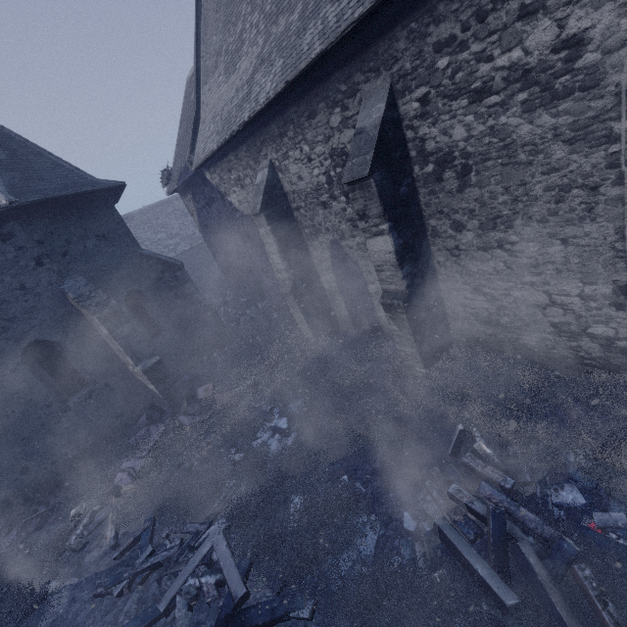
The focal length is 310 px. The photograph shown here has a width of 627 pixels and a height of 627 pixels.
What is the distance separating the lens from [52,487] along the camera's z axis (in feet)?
29.7

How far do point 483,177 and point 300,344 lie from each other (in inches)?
289

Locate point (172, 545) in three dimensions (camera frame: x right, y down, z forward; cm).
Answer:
(-270, 445, 602)

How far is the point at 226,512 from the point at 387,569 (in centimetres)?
347

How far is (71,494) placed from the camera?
853 centimetres

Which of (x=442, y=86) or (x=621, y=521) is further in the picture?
(x=442, y=86)

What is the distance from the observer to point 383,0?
439 centimetres

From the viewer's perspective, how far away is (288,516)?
17.8 ft

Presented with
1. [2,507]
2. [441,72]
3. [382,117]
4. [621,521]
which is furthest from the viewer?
[2,507]

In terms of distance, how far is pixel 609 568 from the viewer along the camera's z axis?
3400 mm

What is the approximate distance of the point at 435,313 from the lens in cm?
698

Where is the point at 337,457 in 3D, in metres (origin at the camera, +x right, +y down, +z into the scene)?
(0.50, 2.98, 6.50)

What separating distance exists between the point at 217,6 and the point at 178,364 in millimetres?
12156

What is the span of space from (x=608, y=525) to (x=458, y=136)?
575cm

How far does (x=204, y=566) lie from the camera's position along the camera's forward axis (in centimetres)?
539

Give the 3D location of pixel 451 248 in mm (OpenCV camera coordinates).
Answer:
(2732, -1293, 6223)

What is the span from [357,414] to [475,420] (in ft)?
8.31

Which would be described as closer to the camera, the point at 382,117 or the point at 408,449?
the point at 382,117

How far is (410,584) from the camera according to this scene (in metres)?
4.07

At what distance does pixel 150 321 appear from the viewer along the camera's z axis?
11.2m

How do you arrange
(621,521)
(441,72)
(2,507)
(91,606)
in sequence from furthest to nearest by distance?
(2,507) → (91,606) → (441,72) → (621,521)

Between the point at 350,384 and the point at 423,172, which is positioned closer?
the point at 423,172

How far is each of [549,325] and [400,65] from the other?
16.9 feet
